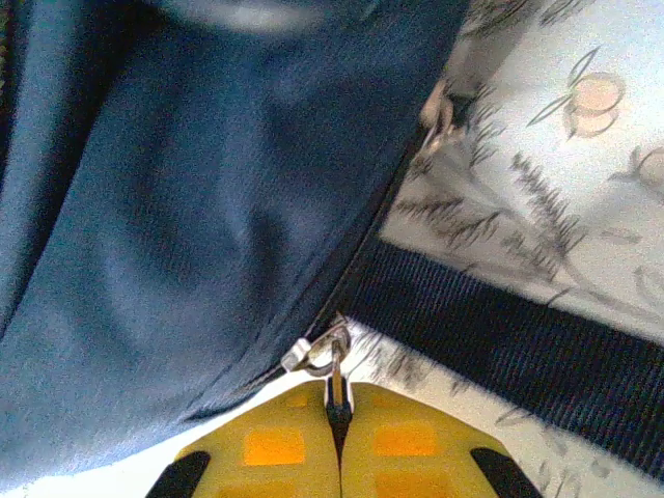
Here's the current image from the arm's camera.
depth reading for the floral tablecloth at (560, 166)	9 cm
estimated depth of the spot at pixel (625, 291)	8 cm
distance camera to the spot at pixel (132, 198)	9 cm
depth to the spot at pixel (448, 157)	10 cm
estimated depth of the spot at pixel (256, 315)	9 cm
